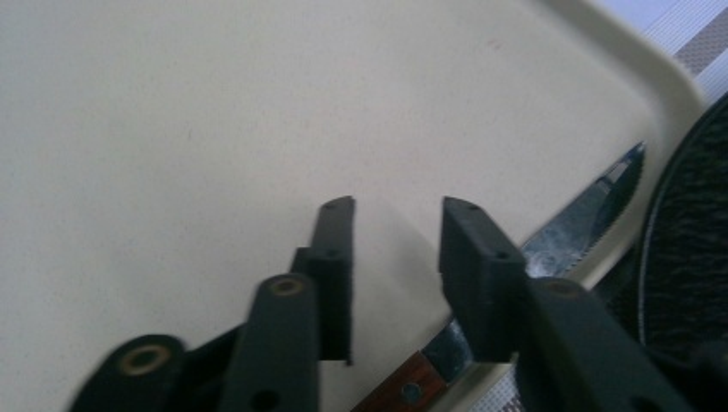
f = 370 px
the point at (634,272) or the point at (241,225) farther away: the point at (241,225)
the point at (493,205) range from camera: 14 cm
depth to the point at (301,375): 5 cm
